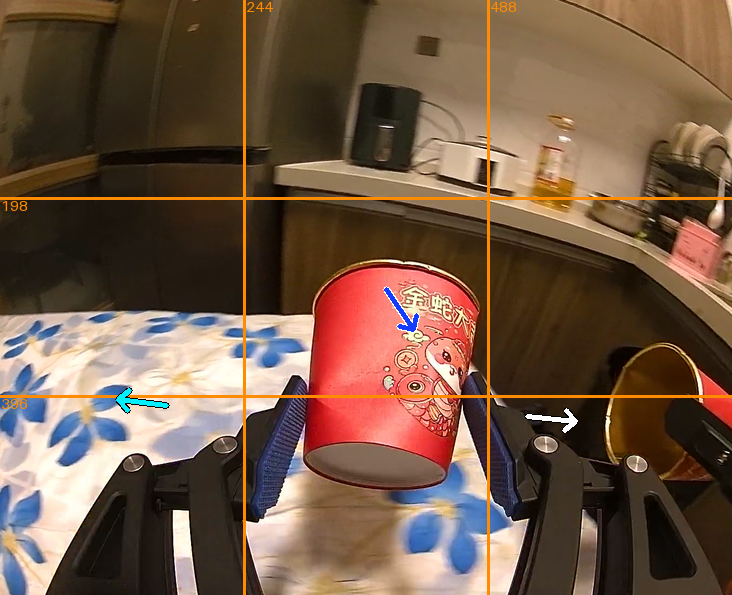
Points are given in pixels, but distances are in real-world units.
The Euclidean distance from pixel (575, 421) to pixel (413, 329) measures 32.6 cm.
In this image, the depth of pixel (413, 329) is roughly 11.9 cm.
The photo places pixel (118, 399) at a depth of 23.9 cm.
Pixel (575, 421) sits 31.0 cm from the camera.
